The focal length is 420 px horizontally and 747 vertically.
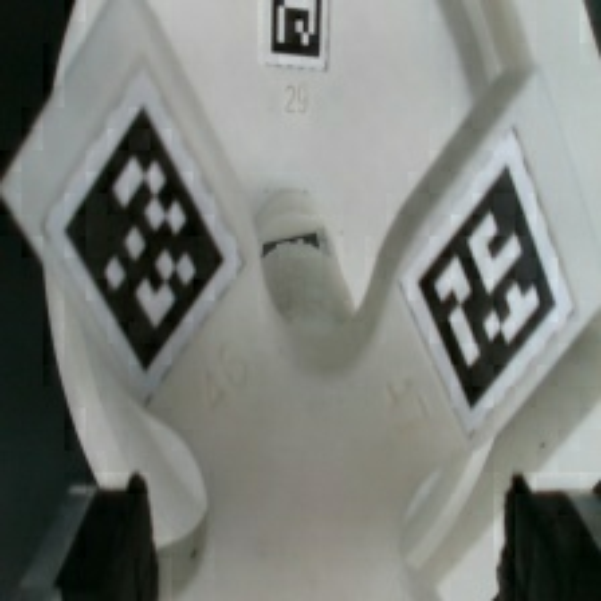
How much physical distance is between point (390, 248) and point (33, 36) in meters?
0.17

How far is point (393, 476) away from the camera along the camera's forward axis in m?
0.09

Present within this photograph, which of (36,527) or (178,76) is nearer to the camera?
(178,76)

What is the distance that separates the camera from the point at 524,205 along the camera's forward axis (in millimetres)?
79

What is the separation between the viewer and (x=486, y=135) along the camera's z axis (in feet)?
0.25

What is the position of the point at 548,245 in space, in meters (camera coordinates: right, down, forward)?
(0.046, -0.005, 0.081)

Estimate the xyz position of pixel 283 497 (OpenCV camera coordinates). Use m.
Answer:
(-0.005, 0.024, 0.089)

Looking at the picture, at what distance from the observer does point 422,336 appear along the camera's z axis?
0.273ft

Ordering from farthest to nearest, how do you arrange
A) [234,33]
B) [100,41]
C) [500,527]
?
[500,527], [234,33], [100,41]

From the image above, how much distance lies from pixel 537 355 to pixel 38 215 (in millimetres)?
94

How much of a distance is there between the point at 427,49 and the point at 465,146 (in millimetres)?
110

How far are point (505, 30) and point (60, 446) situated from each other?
8.73 inches

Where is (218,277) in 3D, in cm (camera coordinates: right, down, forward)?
(-1.6, -0.2, 7.8)

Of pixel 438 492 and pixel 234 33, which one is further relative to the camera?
pixel 438 492

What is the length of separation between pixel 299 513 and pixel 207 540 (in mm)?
20

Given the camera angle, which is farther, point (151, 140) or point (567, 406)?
point (567, 406)

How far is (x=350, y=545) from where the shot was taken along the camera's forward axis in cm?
9.2

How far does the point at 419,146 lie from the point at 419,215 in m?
0.11

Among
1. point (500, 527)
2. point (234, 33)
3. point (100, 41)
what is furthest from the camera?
point (500, 527)

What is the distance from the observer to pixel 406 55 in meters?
0.18

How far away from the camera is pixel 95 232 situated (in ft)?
0.24

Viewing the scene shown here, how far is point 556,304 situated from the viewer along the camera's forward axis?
0.272ft

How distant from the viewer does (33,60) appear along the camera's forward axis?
0.573 ft
